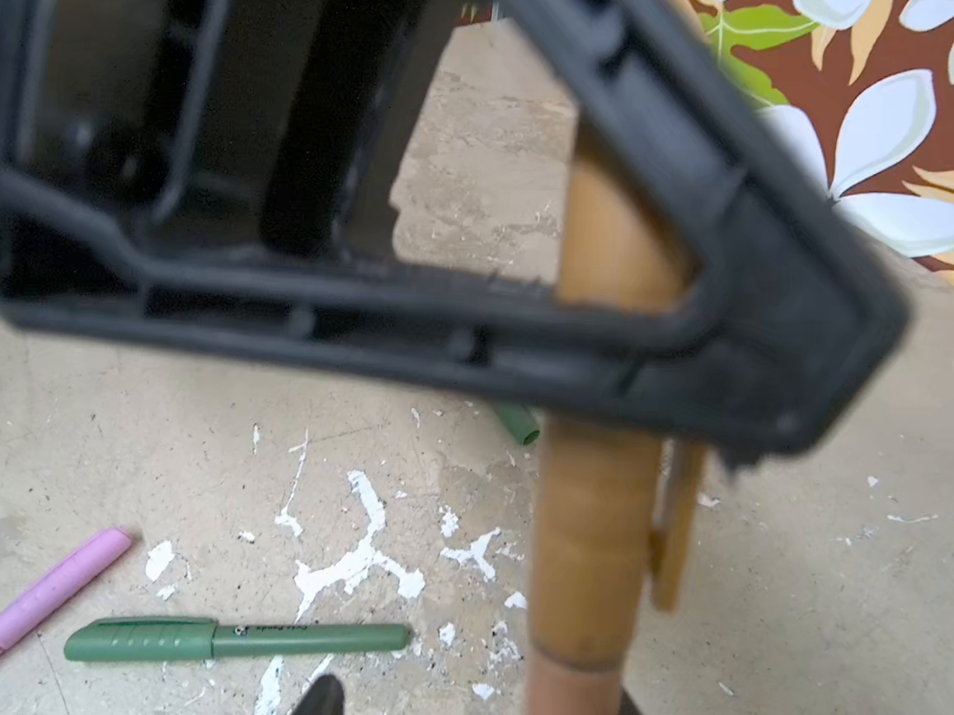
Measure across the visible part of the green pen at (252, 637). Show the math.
Physical span ≈ 14.0 cm
Opposite edges: (67, 640), (412, 636)
Span in pixels = sqrt((412 - 67)^2 + (640 - 636)^2) = 345 px
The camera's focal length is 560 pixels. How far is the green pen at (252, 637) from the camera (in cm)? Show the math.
Depth = focal length * physical span / span in pixels = 560 * 14.0 / 345 = 22.7 cm
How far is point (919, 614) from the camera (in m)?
0.27
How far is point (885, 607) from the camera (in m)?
0.27
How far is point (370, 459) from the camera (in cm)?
30.1
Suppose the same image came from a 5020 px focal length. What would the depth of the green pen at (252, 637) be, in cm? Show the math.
Depth = focal length * physical span / span in pixels = 5020 * 14.0 / 345 = 203.7 cm
